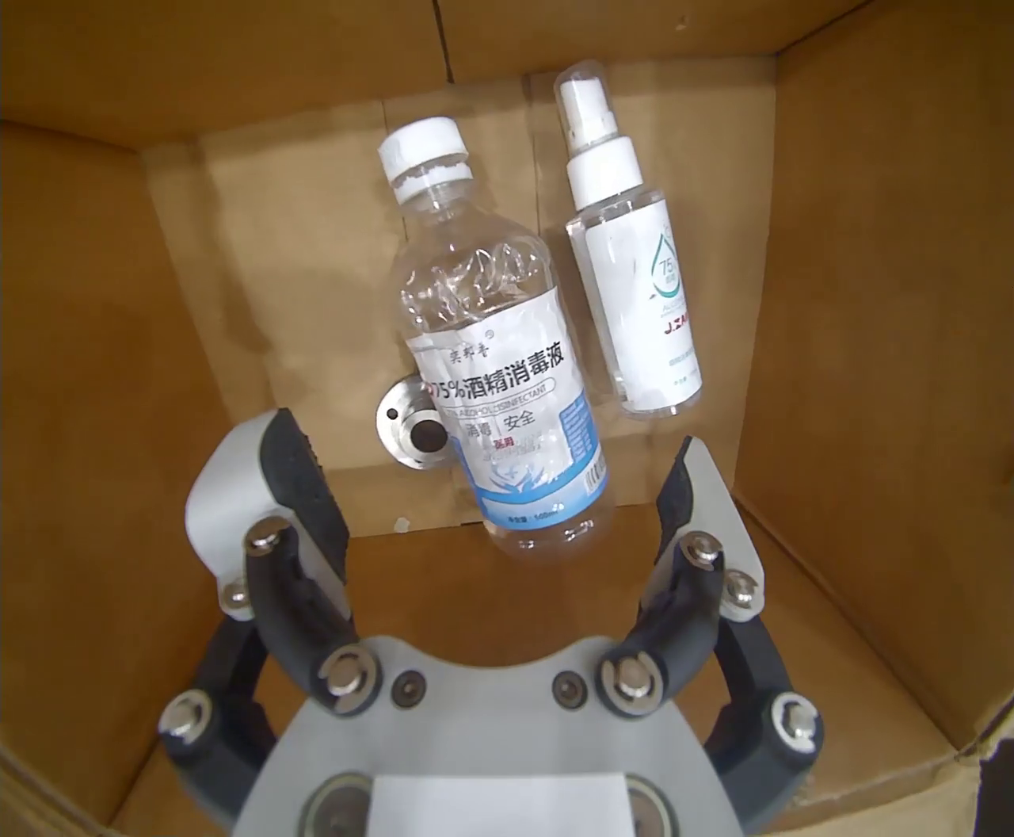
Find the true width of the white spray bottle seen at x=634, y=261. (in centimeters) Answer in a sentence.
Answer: The span of the white spray bottle seen at x=634, y=261 from edge to edge is 3.9 cm.
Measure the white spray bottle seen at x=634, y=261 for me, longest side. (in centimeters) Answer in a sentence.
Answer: In the real world, the longest dimension of the white spray bottle seen at x=634, y=261 is about 15.0 cm.
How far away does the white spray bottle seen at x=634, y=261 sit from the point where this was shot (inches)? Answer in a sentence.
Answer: The range from the camera to the white spray bottle seen at x=634, y=261 is 5.9 in.
